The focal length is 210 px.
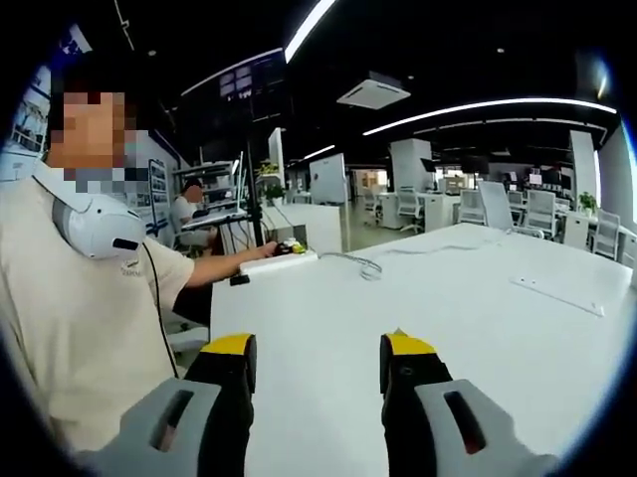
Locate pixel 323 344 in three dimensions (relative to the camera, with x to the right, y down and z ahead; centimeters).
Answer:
(0.8, 14.2, 26.4)

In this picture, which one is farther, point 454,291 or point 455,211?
point 455,211

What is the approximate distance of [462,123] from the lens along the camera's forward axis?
3.776m

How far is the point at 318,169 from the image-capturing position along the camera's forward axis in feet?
9.380

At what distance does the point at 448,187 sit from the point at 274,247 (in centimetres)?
591.3

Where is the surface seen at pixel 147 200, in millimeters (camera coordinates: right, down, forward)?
(-2560, -625, 2342)

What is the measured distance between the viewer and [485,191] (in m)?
1.005

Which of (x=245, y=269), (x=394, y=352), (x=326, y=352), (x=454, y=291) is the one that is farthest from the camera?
(x=245, y=269)

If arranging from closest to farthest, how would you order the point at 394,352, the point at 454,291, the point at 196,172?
the point at 394,352 → the point at 454,291 → the point at 196,172

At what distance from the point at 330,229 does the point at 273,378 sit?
6.645ft

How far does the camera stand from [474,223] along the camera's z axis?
2.754 metres

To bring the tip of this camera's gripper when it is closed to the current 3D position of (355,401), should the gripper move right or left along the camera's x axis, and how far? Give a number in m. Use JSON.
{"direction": "right", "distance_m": 0.027}

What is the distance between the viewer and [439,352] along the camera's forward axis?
21.0 cm

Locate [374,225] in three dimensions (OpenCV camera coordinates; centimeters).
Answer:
(136.7, -40.1, 492.6)

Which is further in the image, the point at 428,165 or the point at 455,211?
the point at 428,165

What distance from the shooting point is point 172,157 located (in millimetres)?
3960

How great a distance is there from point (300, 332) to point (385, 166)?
6.138 metres

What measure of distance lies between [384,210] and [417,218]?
0.895 meters

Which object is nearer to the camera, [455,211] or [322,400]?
[322,400]

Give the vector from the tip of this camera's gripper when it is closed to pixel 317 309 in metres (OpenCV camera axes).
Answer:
(-0.013, 0.065, 0.229)

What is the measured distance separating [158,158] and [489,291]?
4.492 meters

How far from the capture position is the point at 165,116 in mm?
2557

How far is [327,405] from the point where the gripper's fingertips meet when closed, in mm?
116

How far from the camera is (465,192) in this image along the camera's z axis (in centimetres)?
277.3

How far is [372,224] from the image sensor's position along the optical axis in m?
5.033

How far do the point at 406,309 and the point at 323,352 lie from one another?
164 millimetres

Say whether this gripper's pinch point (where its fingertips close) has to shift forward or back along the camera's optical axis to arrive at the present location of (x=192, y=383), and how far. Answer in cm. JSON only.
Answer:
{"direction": "back", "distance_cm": 6.6}
